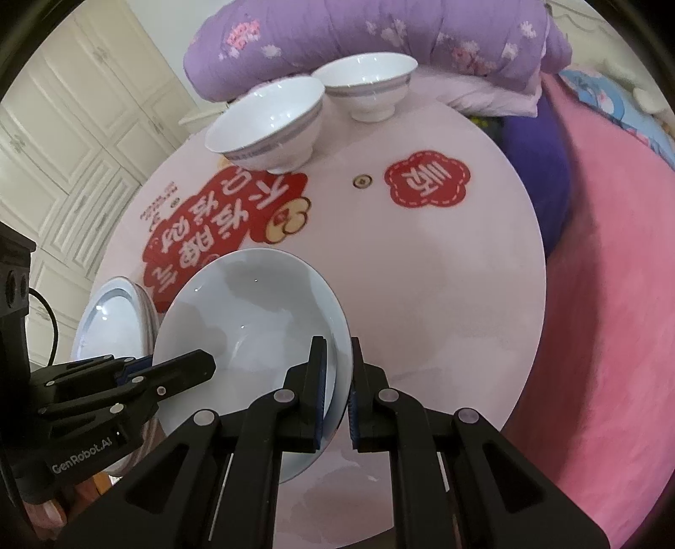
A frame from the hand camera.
| the surface at <336, 183> vs the surface at <413, 406> closest | the surface at <413, 406> |
| deeper of the surface at <344, 463> and the surface at <439, 263> | the surface at <439, 263> |
| the surface at <228, 150> camera range | 18.3 cm |
| farther of the surface at <192, 190> and the surface at <361, 266> | the surface at <192, 190> |
